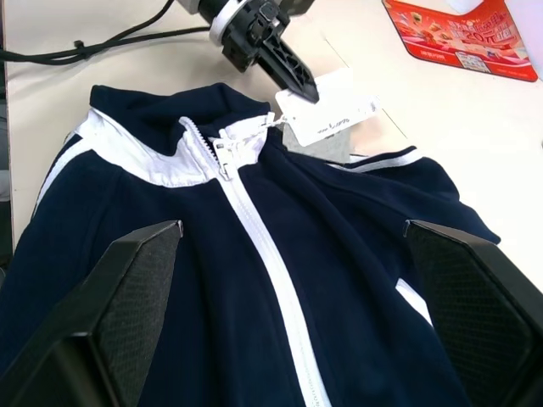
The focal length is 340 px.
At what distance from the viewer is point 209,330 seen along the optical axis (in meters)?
0.18

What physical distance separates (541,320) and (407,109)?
0.41m

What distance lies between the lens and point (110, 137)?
0.849 ft

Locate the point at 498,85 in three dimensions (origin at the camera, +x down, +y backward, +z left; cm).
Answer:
(-19.0, -53.1, -37.2)

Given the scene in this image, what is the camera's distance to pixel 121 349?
0.06 meters

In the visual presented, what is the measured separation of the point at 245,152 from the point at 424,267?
0.662ft

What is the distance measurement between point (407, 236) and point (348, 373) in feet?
0.43

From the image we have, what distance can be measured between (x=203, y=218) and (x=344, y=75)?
199 millimetres

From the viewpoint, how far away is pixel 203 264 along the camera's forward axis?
8.11 inches

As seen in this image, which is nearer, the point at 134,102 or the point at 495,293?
the point at 495,293

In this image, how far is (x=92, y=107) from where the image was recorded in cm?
26.3

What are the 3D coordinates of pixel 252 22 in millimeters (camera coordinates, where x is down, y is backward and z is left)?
(-149, -273, 13)

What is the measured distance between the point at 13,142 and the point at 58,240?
0.13 metres

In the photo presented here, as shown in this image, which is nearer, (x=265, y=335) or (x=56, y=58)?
(x=265, y=335)

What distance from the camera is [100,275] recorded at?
0.213ft

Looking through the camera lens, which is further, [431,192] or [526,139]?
[526,139]

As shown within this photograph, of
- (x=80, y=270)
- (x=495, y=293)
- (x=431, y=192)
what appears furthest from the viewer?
(x=431, y=192)

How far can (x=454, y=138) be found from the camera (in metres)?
0.41

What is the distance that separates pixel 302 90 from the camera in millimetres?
289

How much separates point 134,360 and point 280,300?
0.14 metres

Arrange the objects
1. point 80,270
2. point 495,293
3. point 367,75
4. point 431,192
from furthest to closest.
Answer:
point 367,75 → point 431,192 → point 80,270 → point 495,293

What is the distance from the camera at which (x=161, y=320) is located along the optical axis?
0.09 m

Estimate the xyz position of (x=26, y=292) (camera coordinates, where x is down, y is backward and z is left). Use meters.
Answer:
(0.045, -0.166, 0.122)
